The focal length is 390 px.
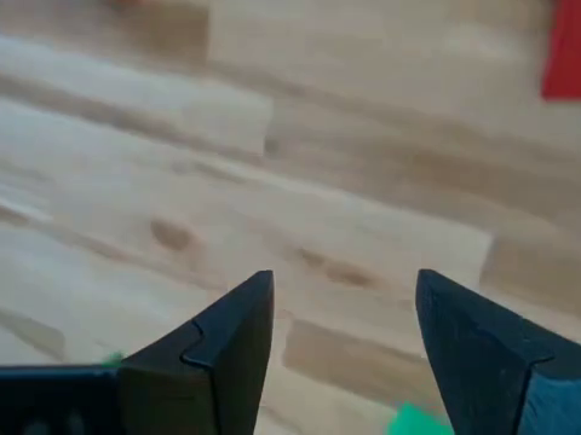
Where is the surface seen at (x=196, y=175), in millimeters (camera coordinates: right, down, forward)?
(-63, -28, 271)

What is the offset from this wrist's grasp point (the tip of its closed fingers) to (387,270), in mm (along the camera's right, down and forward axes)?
(43, 14, 131)

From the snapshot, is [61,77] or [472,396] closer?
[472,396]

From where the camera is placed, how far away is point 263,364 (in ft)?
0.300

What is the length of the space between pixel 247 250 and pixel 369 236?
0.084 meters

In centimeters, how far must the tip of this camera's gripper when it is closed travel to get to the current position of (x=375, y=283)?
14.2

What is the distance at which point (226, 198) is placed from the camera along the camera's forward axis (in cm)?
26.6

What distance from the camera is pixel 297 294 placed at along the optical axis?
26.3 cm

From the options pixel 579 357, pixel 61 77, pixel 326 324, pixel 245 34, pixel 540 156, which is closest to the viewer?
pixel 579 357

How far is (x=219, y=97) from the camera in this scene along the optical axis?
0.831ft

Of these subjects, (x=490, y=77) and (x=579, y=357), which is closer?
(x=579, y=357)

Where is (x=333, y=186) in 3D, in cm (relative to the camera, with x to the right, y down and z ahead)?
(2.7, -1.9, 24.0)

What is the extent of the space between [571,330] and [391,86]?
172 millimetres

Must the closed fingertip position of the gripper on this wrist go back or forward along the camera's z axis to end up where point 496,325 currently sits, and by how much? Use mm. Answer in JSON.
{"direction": "back", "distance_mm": 38}

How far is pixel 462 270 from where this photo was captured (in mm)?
224

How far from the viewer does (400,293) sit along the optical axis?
24.0cm

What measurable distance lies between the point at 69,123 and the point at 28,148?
1.86 inches

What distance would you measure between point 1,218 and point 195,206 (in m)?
0.188

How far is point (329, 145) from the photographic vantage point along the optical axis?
9.30 inches

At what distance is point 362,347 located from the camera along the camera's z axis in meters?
0.256

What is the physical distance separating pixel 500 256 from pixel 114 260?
10.68 inches

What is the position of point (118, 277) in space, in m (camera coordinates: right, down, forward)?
(-0.133, 0.047, 0.312)

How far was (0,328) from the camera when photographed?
0.371m

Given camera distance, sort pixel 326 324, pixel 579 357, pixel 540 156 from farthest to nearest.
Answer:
pixel 326 324, pixel 540 156, pixel 579 357

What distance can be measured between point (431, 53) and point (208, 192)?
0.531 feet

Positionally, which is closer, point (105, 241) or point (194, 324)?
point (194, 324)

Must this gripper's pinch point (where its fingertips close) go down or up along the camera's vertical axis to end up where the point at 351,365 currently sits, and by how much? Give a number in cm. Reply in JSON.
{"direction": "down", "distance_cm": 8.1}
